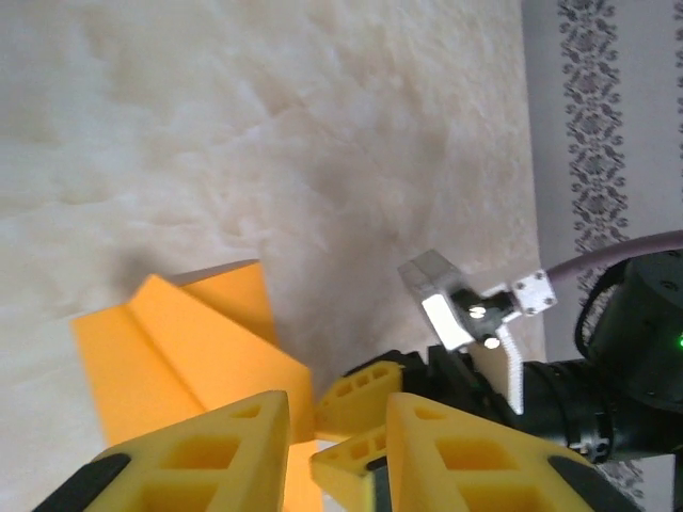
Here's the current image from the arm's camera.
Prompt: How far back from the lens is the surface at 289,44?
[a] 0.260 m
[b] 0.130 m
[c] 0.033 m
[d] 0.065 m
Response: [a]

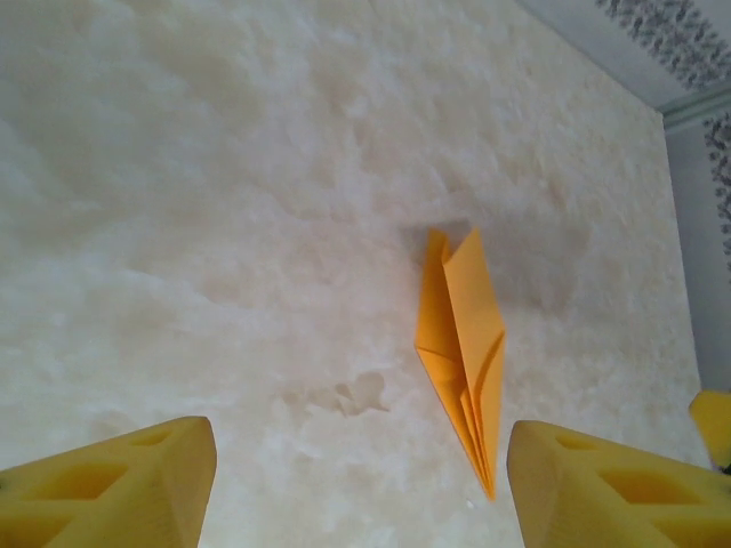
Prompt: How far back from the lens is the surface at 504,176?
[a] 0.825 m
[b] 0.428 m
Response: [b]

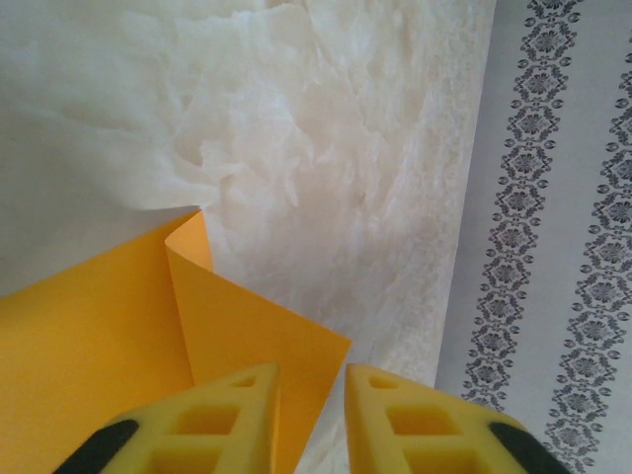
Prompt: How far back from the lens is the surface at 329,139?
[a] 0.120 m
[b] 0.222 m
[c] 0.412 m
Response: [b]

